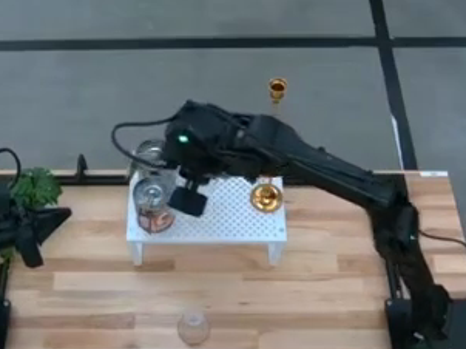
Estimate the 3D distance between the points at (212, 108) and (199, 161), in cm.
10.6
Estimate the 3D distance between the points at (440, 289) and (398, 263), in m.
0.161
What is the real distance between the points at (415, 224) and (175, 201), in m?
0.376
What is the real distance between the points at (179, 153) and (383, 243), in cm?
34.1
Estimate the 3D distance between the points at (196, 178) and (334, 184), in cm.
23.8
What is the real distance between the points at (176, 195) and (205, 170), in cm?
6.9
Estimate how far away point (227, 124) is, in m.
0.711
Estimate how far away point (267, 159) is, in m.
0.677
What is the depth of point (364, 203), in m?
0.702
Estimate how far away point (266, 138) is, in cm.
66.9
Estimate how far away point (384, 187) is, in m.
0.684
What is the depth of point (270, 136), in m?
0.672
